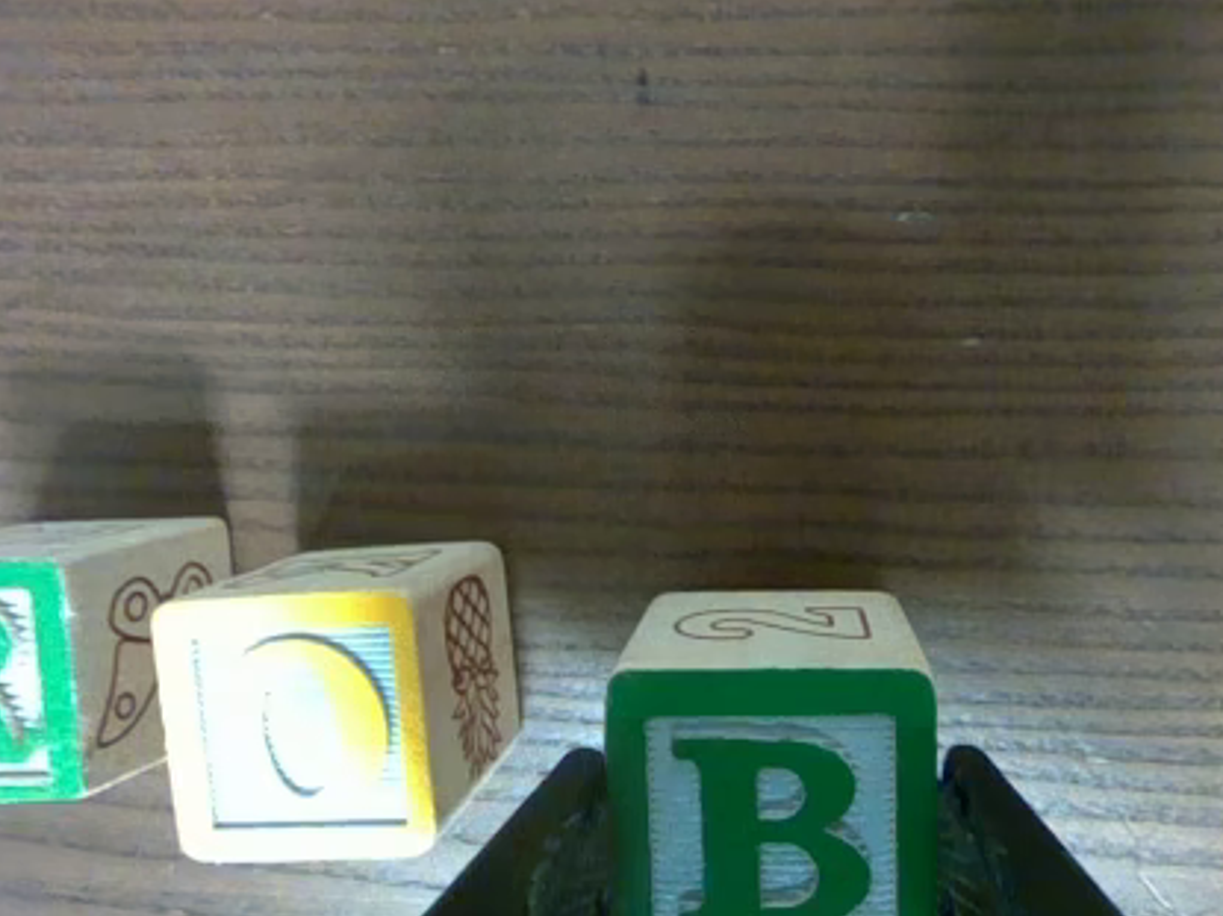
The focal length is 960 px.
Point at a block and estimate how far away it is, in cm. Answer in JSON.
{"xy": [770, 714], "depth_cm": 8.3}
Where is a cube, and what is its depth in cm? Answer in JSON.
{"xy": [340, 684], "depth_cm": 10.2}
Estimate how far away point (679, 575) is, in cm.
12.8
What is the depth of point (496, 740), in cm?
12.2
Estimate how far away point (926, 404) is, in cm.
12.4
